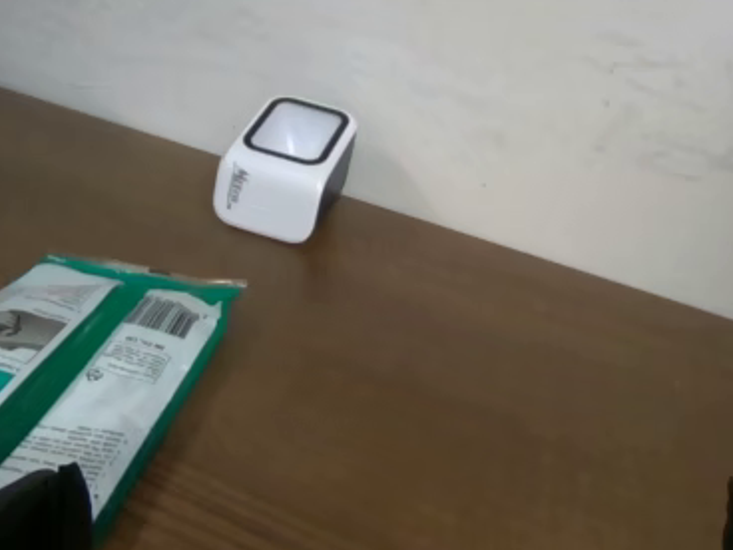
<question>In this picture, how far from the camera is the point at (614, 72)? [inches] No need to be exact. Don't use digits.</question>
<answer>twenty-one inches</answer>
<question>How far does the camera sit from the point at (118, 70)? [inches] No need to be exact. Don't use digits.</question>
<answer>twenty-seven inches</answer>
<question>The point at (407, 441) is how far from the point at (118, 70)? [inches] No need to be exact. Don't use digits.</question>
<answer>twenty-one inches</answer>
